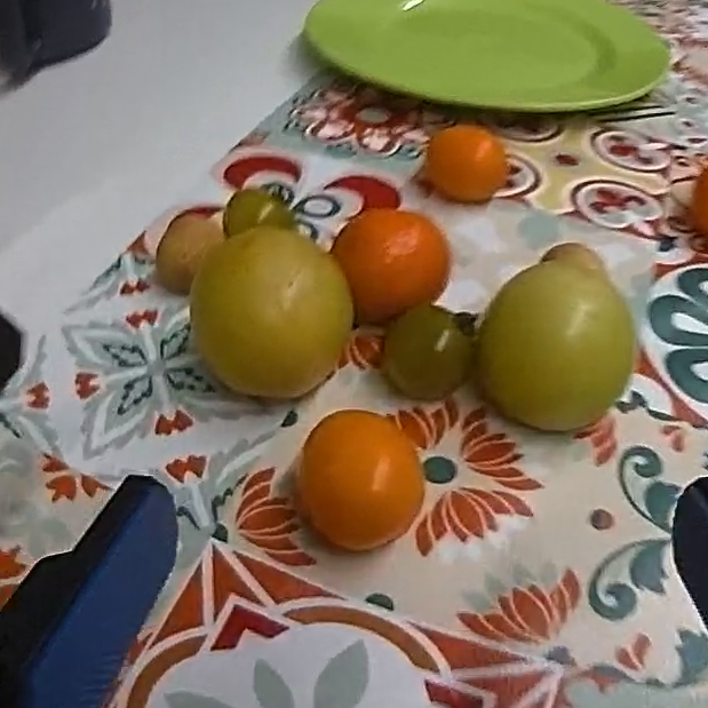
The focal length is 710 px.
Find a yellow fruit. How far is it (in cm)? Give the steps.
Location: (271, 303)
Endpoints: (272, 228), (272, 398)
Size in the image = 398 - 228 = 170 px
Physical size ≈ 4.8 cm
Depth = focal length * physical size / size in the image = 710 * 4.8 / 170 = 20.0 cm
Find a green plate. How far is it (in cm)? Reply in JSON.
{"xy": [493, 40], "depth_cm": 41.9}
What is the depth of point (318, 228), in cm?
27.8
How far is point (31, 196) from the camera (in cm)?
28.7
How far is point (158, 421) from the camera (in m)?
0.204
